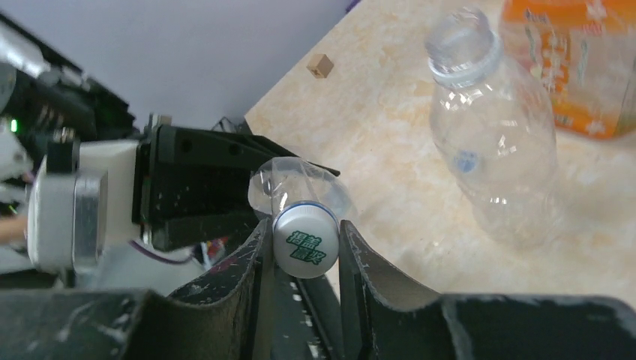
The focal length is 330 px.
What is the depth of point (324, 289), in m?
0.37
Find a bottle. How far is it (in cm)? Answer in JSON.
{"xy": [491, 108], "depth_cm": 15.7}
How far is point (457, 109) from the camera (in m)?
0.16
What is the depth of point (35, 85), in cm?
19.2
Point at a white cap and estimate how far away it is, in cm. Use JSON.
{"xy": [305, 224], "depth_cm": 13.1}
